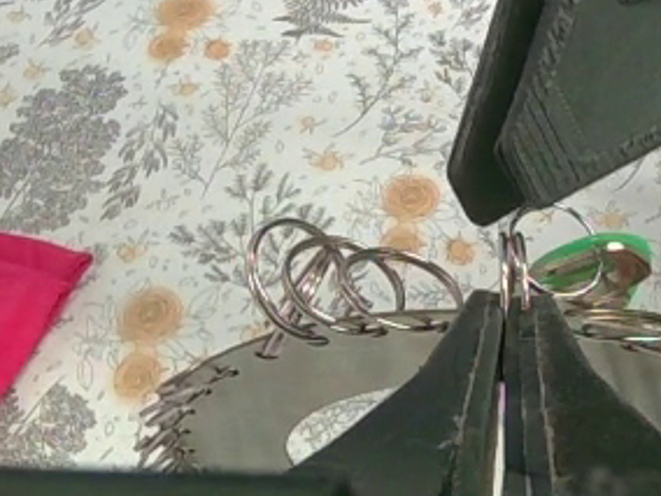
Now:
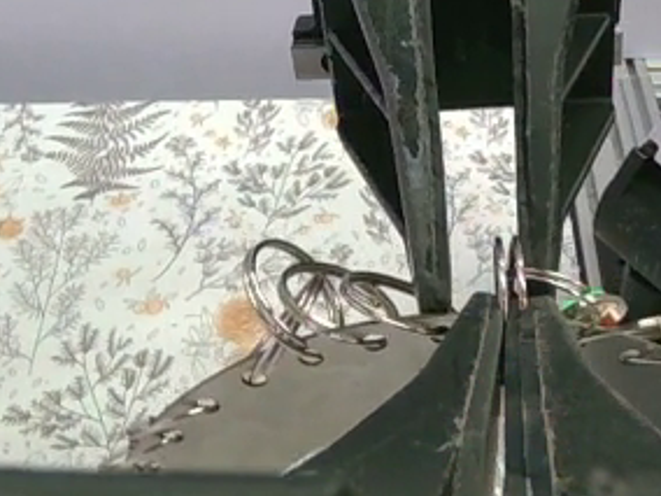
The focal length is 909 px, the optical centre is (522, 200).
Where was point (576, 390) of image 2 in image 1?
on the gripper
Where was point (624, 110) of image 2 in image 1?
out of view
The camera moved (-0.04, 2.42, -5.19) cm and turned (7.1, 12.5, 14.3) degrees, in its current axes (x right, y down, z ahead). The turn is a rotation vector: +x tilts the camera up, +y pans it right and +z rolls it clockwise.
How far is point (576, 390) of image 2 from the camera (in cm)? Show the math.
In image 1: it moves with the camera, so can't triangulate
Depth by eye: about 10.0 cm
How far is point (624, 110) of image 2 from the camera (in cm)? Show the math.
In image 1: out of view, so can't triangulate
Depth by eye: about 82.2 cm
